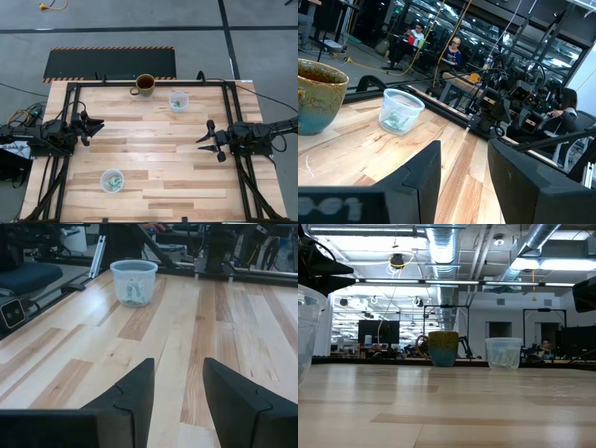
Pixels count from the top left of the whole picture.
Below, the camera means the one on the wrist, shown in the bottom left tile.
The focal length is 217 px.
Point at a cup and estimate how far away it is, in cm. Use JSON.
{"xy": [133, 283], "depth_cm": 45.5}
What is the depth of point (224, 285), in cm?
64.6
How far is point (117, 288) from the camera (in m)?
0.482
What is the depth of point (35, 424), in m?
0.036
